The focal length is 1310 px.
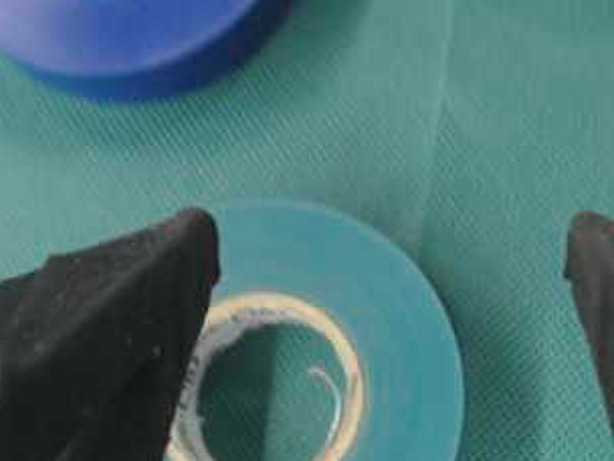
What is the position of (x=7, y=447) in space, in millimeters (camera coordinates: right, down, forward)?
(-21, 15, 95)

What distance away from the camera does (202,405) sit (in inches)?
9.85

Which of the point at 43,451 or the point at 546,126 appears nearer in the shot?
the point at 43,451

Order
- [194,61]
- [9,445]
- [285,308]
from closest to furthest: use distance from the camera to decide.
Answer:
[9,445] < [285,308] < [194,61]

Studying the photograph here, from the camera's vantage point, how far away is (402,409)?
22.7 cm

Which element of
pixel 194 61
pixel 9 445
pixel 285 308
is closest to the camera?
pixel 9 445

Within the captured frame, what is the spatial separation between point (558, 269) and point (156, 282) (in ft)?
0.431

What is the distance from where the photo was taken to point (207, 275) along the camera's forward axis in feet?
0.508

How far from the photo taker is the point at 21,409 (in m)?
0.097

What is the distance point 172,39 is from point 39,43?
0.086ft

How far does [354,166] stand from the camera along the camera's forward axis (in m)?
0.259

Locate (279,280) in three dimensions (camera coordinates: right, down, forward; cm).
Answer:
(-0.5, 0.9, 23.6)

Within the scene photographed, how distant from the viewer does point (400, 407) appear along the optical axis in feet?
0.747

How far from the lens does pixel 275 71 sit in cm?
26.6

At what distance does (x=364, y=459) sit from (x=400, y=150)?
6.4 cm

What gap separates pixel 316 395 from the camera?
0.811 feet

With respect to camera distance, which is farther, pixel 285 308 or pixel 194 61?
pixel 194 61

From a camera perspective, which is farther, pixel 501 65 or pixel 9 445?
pixel 501 65

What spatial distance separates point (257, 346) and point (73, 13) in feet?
0.240

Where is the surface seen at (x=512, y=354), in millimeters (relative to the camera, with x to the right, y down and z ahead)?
(38, 23, 244)

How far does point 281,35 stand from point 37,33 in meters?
0.048

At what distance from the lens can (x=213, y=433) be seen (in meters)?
0.249

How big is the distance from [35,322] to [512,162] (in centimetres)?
15.8
